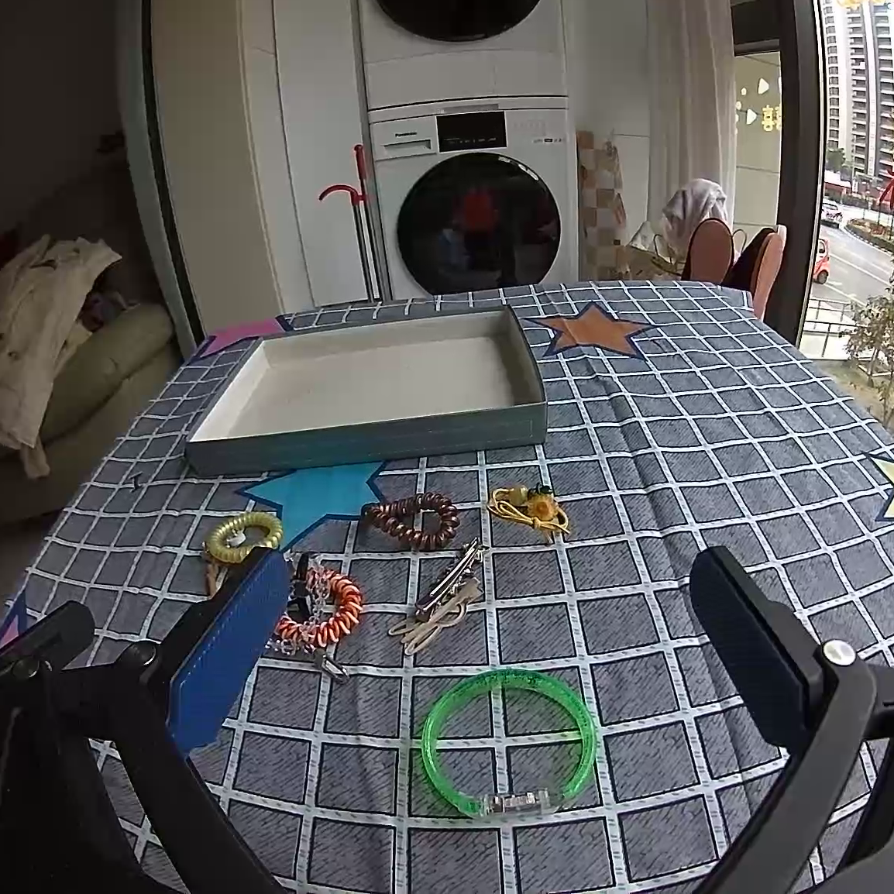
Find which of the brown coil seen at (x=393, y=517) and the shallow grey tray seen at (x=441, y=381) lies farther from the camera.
The shallow grey tray
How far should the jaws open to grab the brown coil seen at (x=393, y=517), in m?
Around 0.048 meters
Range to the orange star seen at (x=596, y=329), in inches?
Around 21.2 inches
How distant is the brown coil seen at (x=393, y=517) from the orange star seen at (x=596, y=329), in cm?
Around 35.7 centimeters
